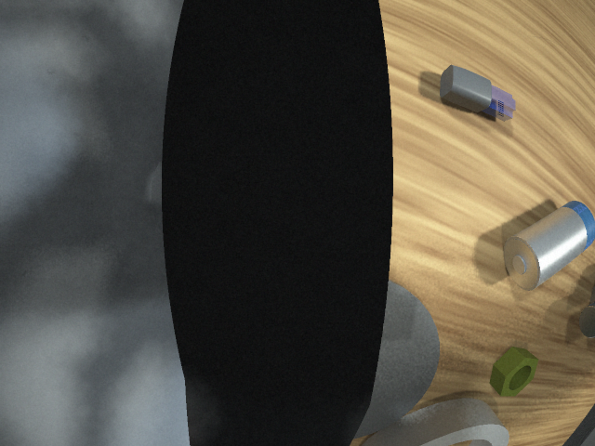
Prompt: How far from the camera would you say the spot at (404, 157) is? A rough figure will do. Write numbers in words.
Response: Ninety-eight millimetres.

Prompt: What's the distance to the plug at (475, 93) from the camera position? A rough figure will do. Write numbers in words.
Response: Eighty millimetres.

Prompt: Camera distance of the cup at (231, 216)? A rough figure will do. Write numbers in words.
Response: Three millimetres.

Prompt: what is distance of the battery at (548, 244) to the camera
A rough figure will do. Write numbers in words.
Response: Seventy-four millimetres.

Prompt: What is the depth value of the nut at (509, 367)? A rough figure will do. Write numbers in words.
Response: Ninety-four millimetres.

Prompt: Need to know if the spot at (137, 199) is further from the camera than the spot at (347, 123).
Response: Yep.

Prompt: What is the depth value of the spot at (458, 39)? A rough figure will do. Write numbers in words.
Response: Eighty-nine millimetres.

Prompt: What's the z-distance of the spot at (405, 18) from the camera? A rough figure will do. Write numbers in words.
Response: Ninety millimetres.

